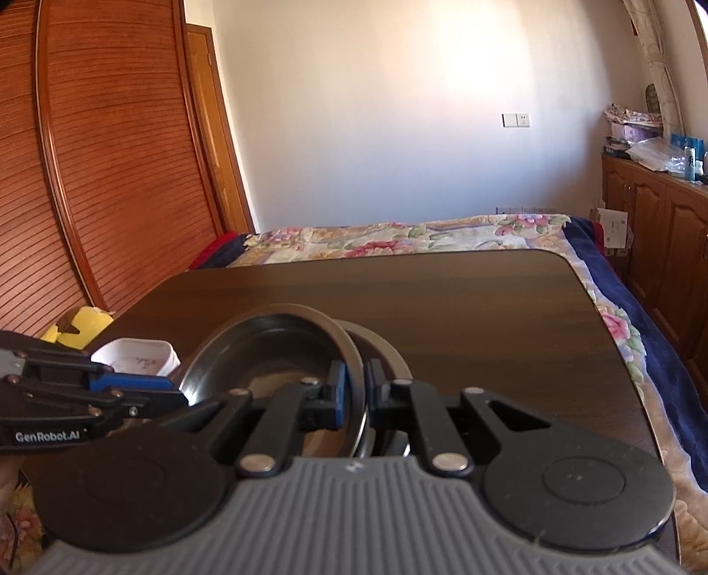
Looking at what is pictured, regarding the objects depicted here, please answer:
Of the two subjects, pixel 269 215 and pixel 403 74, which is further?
pixel 269 215

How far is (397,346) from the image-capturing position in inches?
11.12

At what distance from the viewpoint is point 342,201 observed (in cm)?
220.9

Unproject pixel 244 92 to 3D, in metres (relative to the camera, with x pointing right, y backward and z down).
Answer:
(-0.812, -1.982, -1.439)

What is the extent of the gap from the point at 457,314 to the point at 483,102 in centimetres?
187.8

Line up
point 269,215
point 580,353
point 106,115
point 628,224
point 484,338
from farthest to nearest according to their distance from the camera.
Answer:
1. point 269,215
2. point 628,224
3. point 106,115
4. point 484,338
5. point 580,353

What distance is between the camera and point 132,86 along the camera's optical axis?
2.685 feet

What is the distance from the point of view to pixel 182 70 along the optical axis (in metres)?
1.030

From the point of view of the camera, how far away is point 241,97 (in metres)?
2.005

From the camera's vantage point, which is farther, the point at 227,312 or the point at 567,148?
the point at 567,148

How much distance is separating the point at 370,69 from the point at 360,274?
1881 mm

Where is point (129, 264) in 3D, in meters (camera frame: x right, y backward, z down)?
(-0.772, -0.924, -0.085)

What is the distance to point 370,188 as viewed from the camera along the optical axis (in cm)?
210.7

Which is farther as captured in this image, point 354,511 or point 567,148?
point 567,148

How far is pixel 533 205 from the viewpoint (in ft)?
6.022

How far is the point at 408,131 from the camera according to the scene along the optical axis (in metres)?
1.858

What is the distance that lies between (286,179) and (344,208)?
476 millimetres

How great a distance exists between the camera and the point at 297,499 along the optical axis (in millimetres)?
48

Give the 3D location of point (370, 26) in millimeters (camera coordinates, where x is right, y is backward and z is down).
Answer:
(90, -1565, -1650)

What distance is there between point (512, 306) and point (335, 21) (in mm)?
2196

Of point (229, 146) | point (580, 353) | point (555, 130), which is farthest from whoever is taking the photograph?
point (229, 146)

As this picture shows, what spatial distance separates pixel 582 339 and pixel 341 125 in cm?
206.6

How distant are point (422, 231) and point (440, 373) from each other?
1115mm
